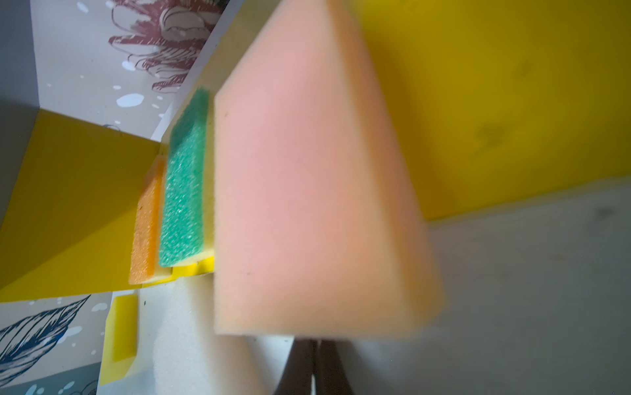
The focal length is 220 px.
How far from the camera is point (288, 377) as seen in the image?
0.062 metres

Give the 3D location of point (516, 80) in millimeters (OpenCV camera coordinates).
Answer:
(50, -27, 55)

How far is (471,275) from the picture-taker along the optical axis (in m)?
0.065

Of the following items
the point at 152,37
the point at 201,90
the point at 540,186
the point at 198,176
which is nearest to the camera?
the point at 540,186

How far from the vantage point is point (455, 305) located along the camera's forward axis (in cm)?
6.6

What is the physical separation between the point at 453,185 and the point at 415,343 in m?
0.049

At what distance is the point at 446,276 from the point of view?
0.069 metres

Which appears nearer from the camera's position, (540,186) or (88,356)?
(540,186)

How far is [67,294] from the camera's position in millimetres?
238

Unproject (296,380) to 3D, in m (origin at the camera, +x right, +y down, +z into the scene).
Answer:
(-0.005, 0.048, 0.061)

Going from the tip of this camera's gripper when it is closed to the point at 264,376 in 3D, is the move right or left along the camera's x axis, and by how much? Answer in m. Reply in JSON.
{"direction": "left", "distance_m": 0.027}

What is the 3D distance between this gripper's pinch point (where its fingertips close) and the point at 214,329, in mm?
75

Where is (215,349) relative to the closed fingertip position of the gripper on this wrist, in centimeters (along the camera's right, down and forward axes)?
(-5.5, 3.1, 3.0)

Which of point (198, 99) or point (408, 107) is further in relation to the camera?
point (198, 99)

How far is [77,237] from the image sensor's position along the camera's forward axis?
25.4 cm

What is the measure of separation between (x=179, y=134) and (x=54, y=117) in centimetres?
21.5

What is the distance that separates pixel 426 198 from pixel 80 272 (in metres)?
0.358

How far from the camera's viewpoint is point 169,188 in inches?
7.24

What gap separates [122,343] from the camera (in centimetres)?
29.6

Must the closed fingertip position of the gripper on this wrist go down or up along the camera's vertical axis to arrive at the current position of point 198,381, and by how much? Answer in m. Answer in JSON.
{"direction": "down", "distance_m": 0.044}

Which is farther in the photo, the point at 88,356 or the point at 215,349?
the point at 88,356

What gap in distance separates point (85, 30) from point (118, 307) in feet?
1.234

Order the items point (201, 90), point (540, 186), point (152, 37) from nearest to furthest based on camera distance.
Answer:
1. point (540, 186)
2. point (201, 90)
3. point (152, 37)

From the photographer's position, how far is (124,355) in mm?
290

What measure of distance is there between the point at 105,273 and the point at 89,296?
0.430m

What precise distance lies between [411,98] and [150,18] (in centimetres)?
40.6

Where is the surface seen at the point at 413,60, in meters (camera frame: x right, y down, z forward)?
(0.033, -0.042, 0.075)
